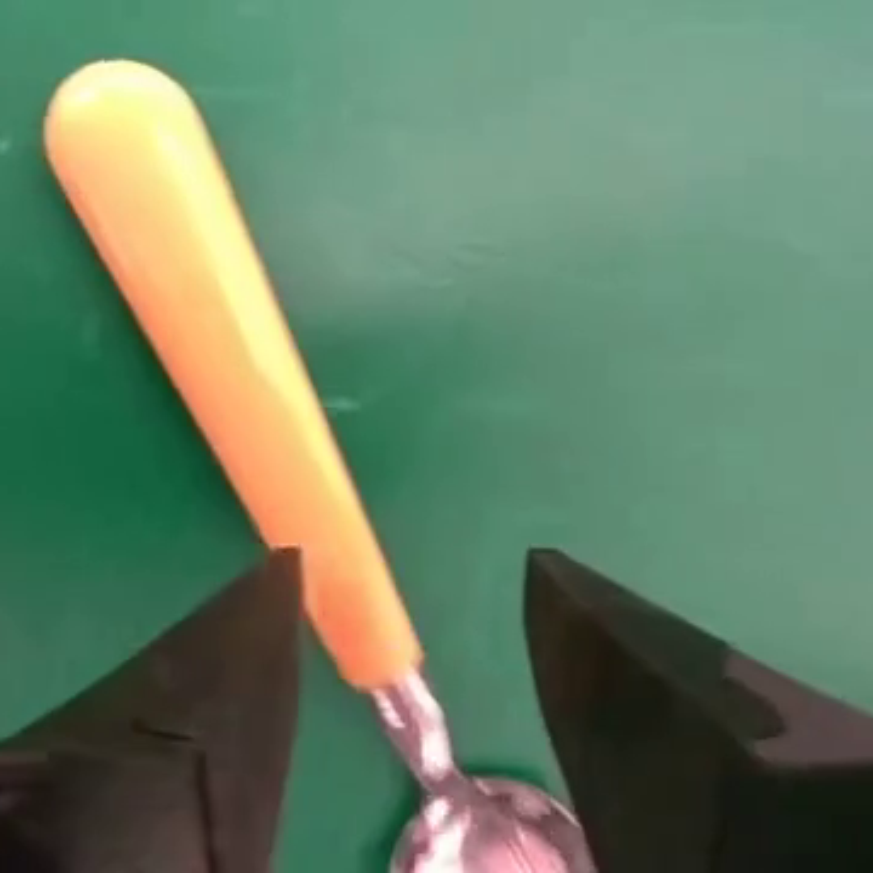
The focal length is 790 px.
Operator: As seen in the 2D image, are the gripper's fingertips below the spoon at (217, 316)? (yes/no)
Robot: Yes.
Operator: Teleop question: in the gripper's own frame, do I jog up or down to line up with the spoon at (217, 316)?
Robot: The gripper should go up.
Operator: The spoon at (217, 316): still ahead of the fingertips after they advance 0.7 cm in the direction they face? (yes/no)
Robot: Yes.
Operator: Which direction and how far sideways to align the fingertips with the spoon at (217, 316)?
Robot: Roughly 29 mm to the left.
